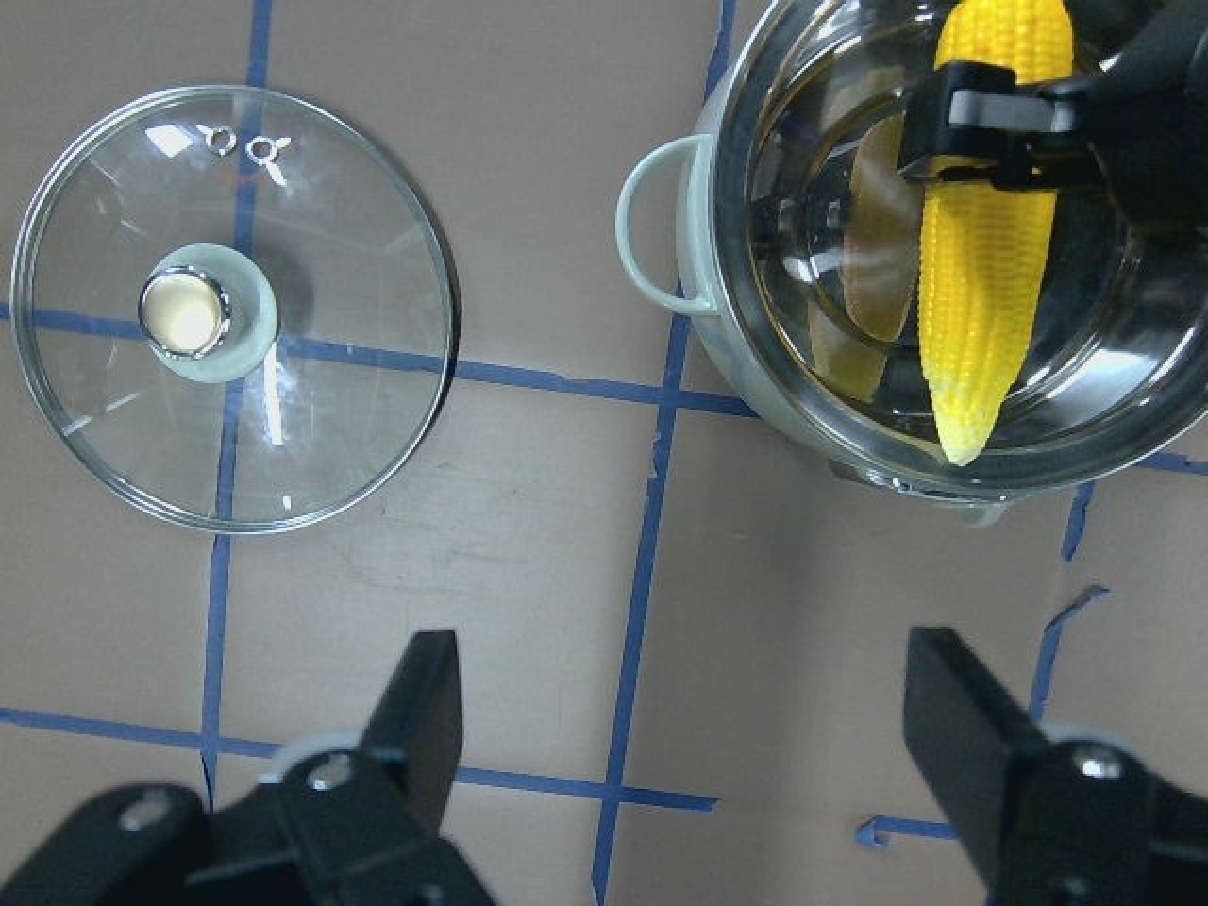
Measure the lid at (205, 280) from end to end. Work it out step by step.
True size: about 23.9 cm
Endpoints: (73, 148), (396, 471)
Size in pixels = sqrt((396 - 73)^2 + (471 - 148)^2) = 457 px
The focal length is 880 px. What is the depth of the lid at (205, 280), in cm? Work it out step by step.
Distance = focal length * true size / size in pixels = 880 * 23.9 / 457 = 46.0 cm
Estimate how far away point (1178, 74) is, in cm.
21.3
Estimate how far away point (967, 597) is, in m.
0.505
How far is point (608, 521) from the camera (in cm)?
49.9
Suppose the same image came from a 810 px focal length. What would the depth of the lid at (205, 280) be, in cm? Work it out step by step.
Distance = focal length * true size / size in pixels = 810 * 23.9 / 457 = 42.4 cm
